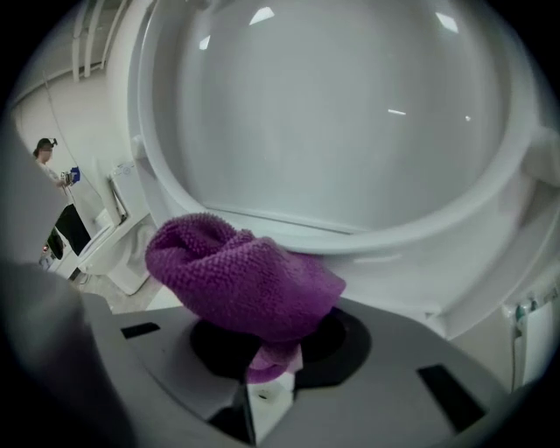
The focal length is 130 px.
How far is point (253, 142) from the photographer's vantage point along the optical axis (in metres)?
0.115

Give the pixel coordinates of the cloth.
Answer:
[246, 281]

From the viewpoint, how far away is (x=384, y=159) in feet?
0.258

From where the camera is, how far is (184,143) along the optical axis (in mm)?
145

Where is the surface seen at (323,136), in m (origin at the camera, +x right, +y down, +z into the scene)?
(0.032, -0.067, 0.090)

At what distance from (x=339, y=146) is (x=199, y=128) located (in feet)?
0.535

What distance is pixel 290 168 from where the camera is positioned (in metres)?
0.114

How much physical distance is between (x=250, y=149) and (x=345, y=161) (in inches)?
3.48

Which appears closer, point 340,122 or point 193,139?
point 340,122

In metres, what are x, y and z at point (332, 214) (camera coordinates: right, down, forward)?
(0.046, -0.007, 0.118)

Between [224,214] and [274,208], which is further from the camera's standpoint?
[224,214]

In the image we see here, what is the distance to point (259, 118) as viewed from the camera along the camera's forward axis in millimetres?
101

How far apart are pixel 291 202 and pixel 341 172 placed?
0.176ft

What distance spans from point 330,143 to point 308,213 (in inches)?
2.60

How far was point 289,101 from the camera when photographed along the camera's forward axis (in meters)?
0.086

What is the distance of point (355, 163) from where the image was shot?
0.090 meters

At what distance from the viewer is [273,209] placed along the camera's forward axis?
142 millimetres

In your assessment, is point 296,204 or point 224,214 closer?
point 296,204
